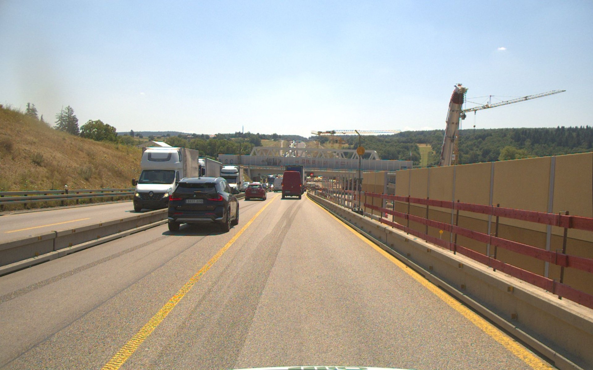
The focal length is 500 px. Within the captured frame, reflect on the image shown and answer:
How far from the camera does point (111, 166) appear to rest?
185ft

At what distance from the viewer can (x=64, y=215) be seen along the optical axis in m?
22.0

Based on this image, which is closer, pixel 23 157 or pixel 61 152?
pixel 23 157

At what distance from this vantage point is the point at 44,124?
2032 inches

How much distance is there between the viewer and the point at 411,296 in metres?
6.80

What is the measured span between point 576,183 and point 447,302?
1102cm

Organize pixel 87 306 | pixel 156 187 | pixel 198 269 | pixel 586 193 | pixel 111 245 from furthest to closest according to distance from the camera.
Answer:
pixel 156 187
pixel 586 193
pixel 111 245
pixel 198 269
pixel 87 306

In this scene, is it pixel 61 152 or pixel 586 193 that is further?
pixel 61 152

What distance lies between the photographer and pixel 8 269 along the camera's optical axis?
795cm

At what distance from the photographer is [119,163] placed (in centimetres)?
6112

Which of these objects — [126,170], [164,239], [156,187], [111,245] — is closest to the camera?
[111,245]

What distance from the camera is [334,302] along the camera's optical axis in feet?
21.3

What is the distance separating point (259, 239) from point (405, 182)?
1041 inches

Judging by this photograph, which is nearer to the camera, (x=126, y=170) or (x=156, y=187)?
(x=156, y=187)

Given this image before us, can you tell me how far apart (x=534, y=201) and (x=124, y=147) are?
65367 mm

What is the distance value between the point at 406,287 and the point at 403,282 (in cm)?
50

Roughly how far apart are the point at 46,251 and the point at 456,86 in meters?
40.2

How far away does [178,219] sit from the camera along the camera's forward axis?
13929 mm

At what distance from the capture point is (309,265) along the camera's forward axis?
30.6ft

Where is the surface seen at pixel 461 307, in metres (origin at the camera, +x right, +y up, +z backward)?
(1.99, -1.49, -6.19)

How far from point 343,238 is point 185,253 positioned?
16.1 ft

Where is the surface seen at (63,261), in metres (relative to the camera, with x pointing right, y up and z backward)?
(-4.48, -1.43, -9.40)

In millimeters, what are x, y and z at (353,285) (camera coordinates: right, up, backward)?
(786, -1489, -7539)
